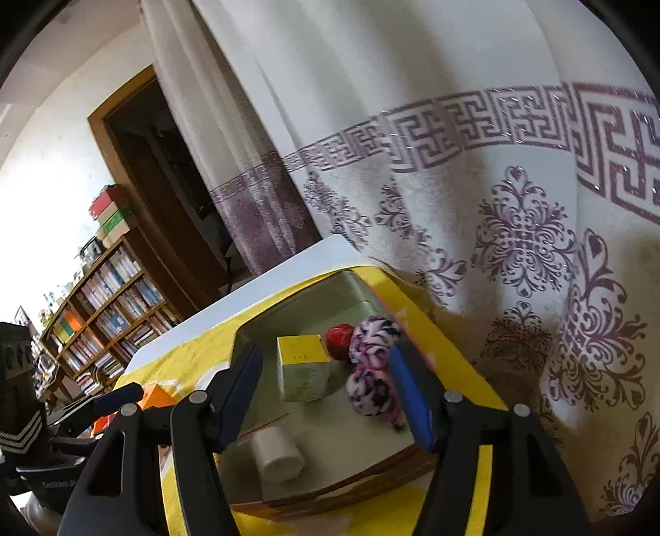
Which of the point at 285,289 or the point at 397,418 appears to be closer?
the point at 397,418

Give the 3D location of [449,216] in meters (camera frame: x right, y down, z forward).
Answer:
(0.098, -0.052, 0.179)

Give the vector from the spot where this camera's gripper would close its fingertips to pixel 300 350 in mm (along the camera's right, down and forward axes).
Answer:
(-24, 28, 100)

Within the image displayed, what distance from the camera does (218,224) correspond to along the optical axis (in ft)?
11.783

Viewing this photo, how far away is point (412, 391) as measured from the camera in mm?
82

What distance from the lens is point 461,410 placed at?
2.57 inches

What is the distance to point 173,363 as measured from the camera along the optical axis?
1.514ft

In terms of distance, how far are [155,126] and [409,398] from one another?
3.361m

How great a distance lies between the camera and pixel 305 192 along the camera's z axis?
701mm

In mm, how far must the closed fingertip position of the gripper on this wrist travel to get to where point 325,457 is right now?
129

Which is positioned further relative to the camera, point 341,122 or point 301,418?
point 341,122

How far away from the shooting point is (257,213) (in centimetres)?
75.4

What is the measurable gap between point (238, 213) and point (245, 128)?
266 millimetres

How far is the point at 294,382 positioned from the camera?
22.2cm

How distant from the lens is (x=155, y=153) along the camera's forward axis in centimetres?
218.0

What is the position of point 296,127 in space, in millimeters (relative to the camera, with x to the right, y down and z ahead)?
(-71, -386, 549)

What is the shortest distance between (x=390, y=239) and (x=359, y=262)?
8.2 cm

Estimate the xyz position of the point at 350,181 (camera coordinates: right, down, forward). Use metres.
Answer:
(0.039, -0.148, 0.353)

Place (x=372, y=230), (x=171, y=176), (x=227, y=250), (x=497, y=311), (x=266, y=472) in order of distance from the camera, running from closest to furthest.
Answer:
(x=266, y=472)
(x=497, y=311)
(x=372, y=230)
(x=171, y=176)
(x=227, y=250)

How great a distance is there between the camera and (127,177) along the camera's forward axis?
1.212 m

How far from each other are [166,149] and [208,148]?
2941mm

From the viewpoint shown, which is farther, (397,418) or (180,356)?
(180,356)

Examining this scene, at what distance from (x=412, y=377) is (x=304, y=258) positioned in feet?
1.747

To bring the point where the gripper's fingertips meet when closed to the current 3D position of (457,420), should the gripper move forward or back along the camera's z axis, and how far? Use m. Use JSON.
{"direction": "back", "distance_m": 0.068}

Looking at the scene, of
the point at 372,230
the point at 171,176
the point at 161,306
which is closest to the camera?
the point at 372,230

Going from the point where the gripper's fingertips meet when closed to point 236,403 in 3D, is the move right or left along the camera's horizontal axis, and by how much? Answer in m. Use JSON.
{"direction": "left", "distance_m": 0.034}

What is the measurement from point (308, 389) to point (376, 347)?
0.275 ft
